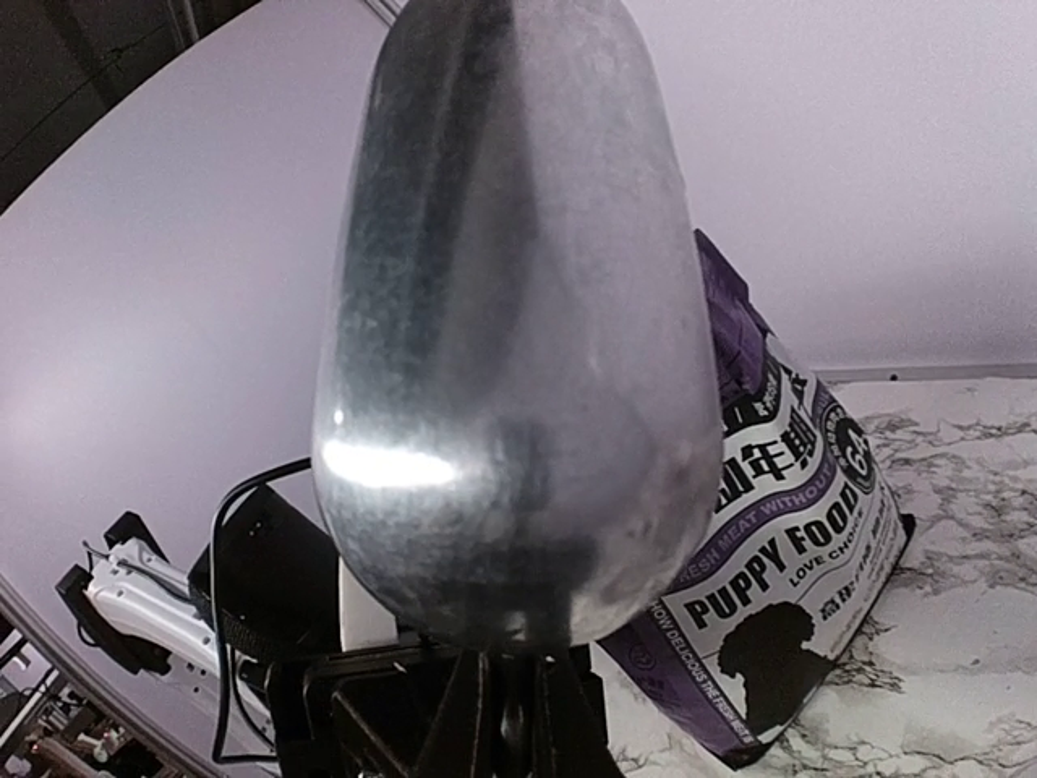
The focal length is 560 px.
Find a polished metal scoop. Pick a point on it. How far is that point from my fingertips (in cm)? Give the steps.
Where the fingertips would meet: pixel (511, 667), depth ≈ 9.4 cm
Polished metal scoop: pixel (516, 430), depth ≈ 6.3 cm
Forward = object depth − fingertip depth = 6.3 − 9.4 = -3.1 cm
Right of the fingertips ≈ 0.0 cm
Down from the fingertips ≈ -4.7 cm
Straight-line distance = √(forward² + right² + down²) = √((-3.1)² + 0.0² + (-4.7)²) = 5.6 cm
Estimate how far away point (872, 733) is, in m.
0.269
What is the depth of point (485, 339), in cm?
6.6
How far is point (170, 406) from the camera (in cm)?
66.3
